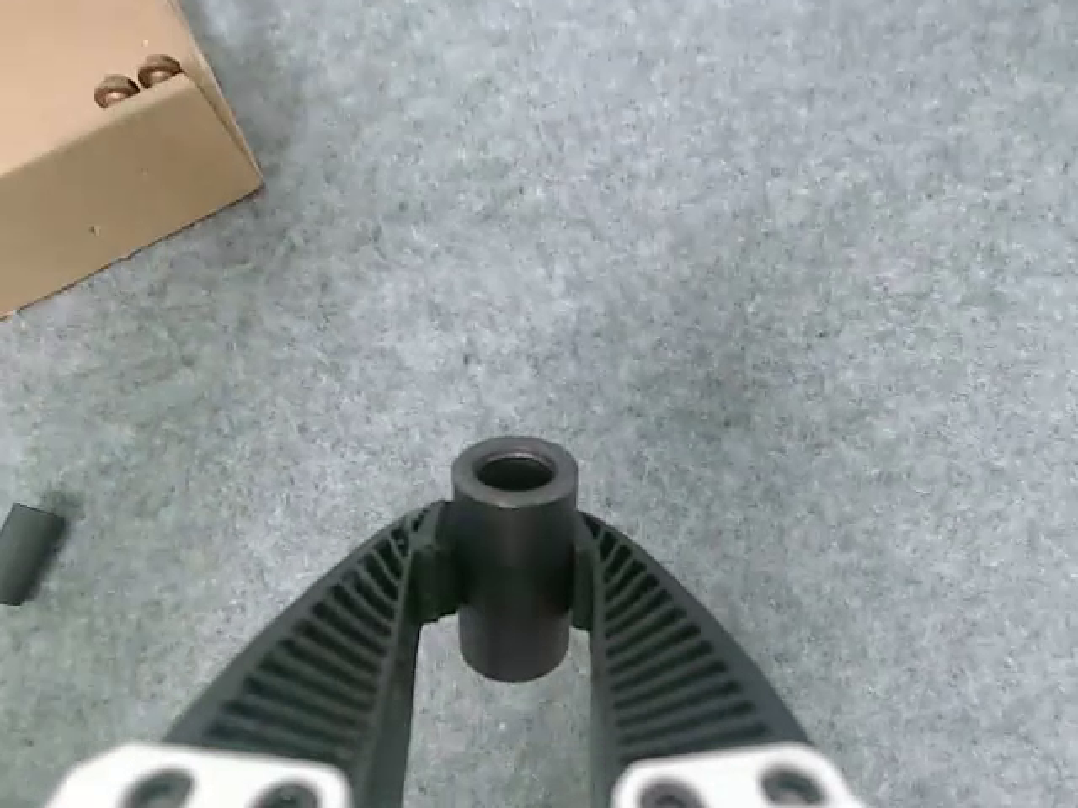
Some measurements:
How far are the spare sleeve located at x=27, y=549 and the black sleeve located at x=514, y=566 from each other (inches)? Number only.
9.6
Guess the length of the black sleeve located at x=514, y=566. Answer in inches. Number only.
1.7
i need the depth for the spare sleeve located at x=27, y=549
Answer in inches. Number only.
10.9
how wide would u say the black sleeve located at x=514, y=566 is
Answer in inches. Number only.
0.8
Tell me the distance between the camera and the black sleeve located at x=514, y=566. Answer in inches. Number only.
4.7
